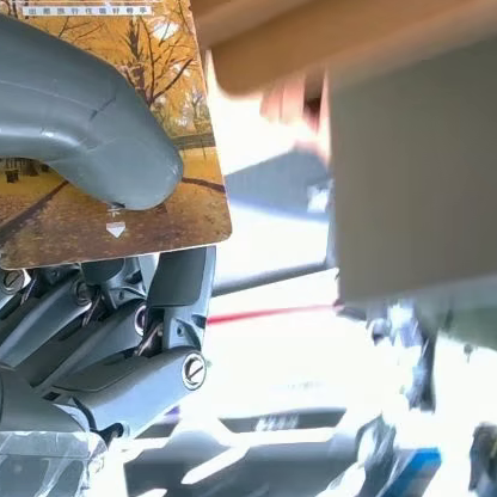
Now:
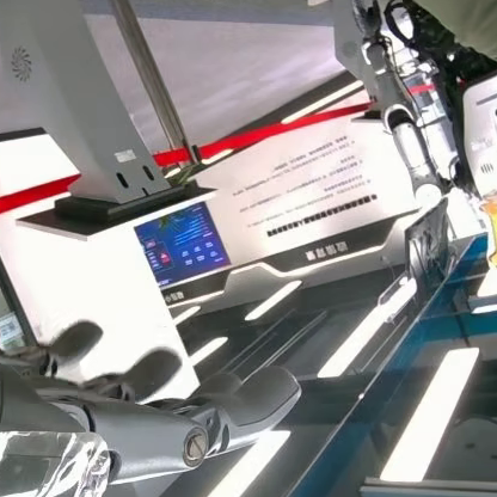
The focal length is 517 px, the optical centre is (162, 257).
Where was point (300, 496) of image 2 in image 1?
out of view
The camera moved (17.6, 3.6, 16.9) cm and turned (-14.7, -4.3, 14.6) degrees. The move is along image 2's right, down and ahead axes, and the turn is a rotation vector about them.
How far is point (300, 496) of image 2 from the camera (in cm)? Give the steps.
In image 1: out of view, so can't triangulate
Estimated depth: about 247.1 cm
